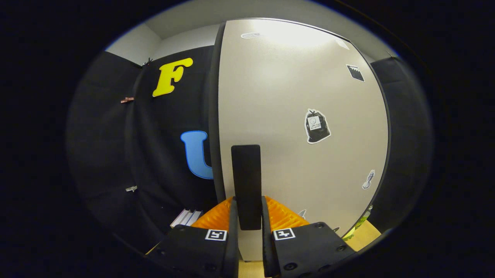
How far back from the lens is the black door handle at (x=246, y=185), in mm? 132 millimetres or so.
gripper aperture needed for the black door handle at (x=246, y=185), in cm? About 3 centimetres across.
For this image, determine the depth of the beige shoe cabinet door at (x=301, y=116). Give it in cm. That's 15 centimetres.
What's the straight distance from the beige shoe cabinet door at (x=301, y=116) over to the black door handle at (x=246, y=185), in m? Looks like 0.12 metres.
